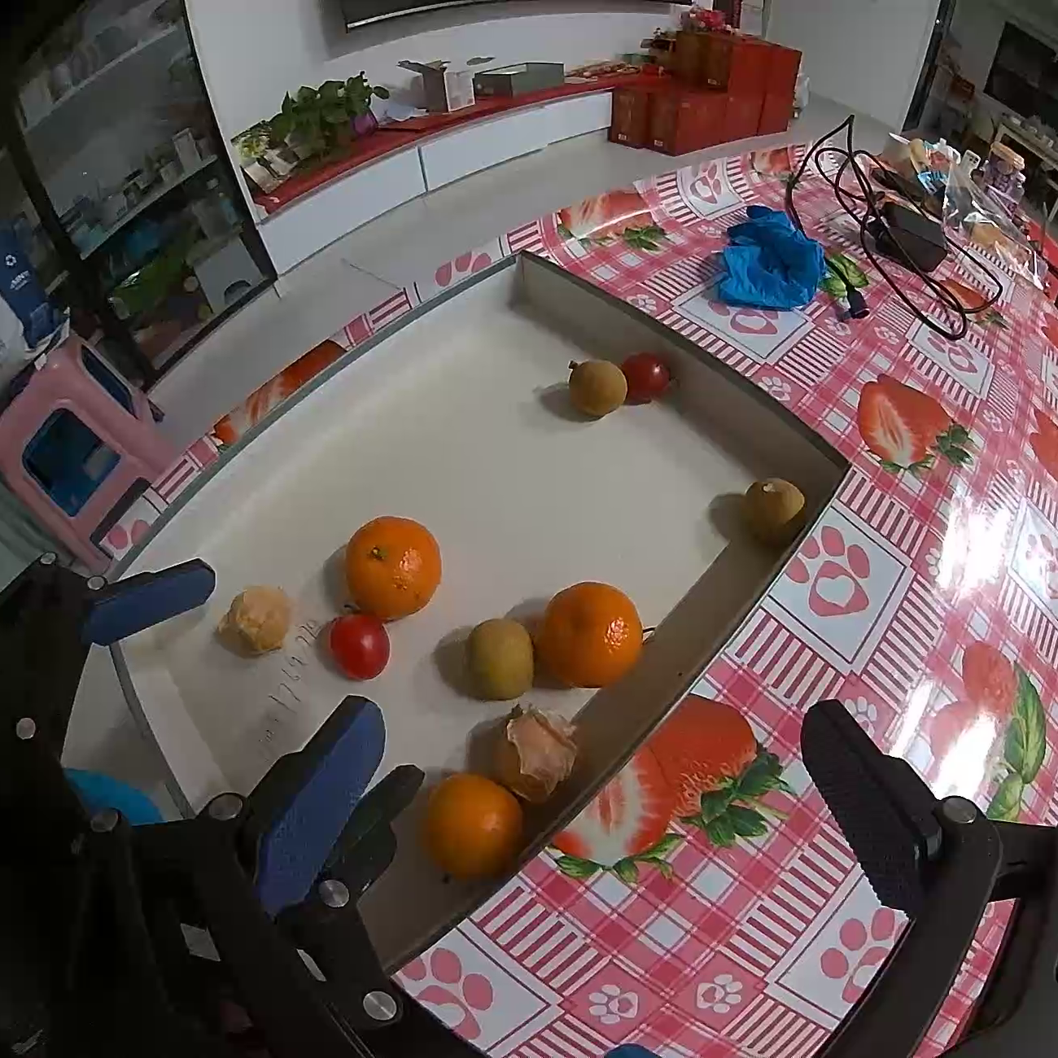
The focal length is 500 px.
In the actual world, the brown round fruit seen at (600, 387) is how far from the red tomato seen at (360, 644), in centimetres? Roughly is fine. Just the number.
15
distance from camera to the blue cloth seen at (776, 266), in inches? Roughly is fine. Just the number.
11
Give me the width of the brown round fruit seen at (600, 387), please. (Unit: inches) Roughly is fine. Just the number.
1
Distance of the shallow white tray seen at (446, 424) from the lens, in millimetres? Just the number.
229
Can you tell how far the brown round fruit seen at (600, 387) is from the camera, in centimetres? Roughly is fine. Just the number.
22
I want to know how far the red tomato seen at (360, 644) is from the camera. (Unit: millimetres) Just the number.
164
